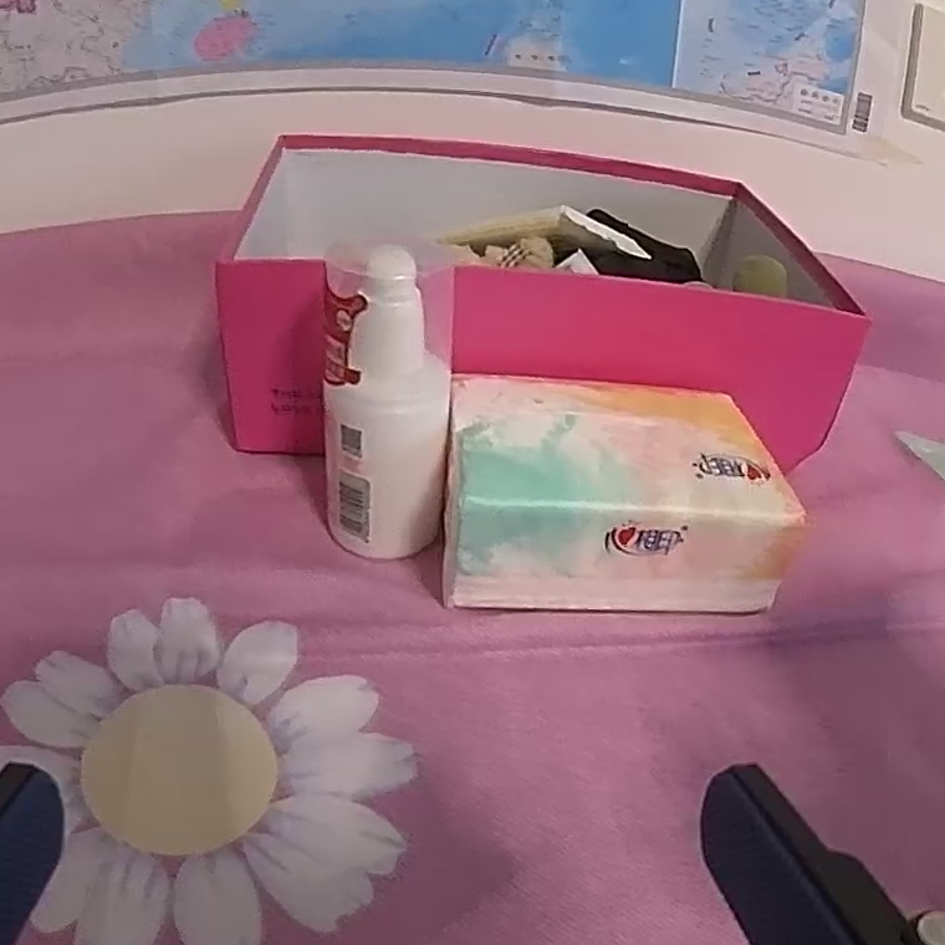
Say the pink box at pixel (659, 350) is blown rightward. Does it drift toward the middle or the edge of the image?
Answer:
the edge
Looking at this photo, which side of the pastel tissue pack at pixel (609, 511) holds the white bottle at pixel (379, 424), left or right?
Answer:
left
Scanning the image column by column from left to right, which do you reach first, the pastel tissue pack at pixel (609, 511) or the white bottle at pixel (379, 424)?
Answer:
the white bottle
